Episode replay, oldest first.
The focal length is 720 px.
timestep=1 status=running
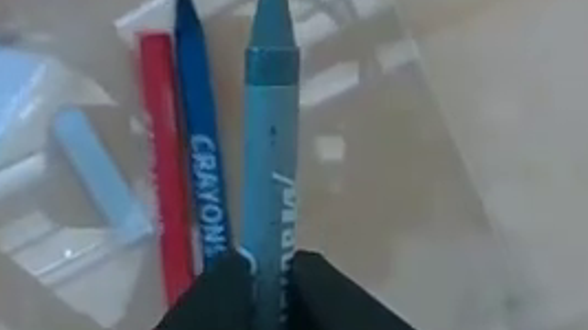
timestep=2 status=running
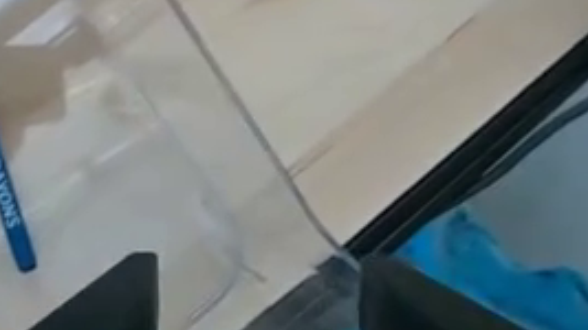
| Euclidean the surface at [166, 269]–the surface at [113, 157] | 2 inches |
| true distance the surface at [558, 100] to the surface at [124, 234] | 10 inches |
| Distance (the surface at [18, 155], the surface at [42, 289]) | 2 inches |
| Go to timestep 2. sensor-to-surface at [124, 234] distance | 12 inches |
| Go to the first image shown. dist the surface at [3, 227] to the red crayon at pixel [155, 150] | 2 inches |
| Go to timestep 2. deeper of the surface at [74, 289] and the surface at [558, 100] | the surface at [558, 100] |
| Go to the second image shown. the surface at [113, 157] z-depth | 11 inches |
